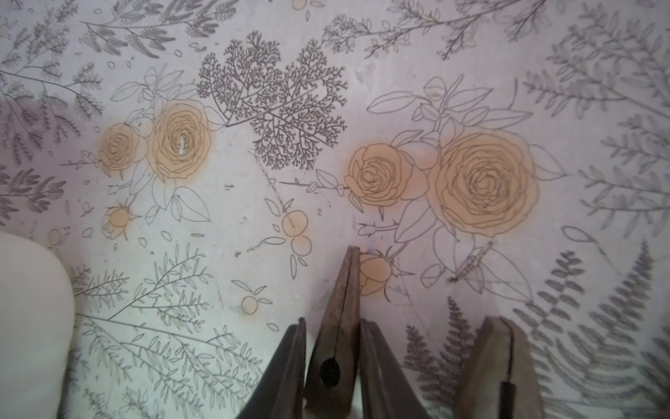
What's the depth to the spot at pixel (129, 127)? I need it in centimetres. 13.7 centimetres
Tell me the distance from the viewpoint to the spot at pixel (274, 180). I need it in centimetres. 11.5 centimetres
I'm wondering how far the spot at pixel (179, 283) is from the spot at pixel (513, 195). I need it in centimetres. 15.9 centimetres
What is the depth value of the spot at pixel (452, 240)? I need it in centimetres. 9.6 centimetres
Given 20 centimetres, is the spot at pixel (513, 195) nearer the camera than that? Answer yes or no. yes
Camera-to-spot at pixel (119, 301) range? I need it in centimetres. 12.9 centimetres
Tell me how far into the scene the spot at pixel (179, 283) sits, measured from the camera. I need it in centimetres. 12.2 centimetres
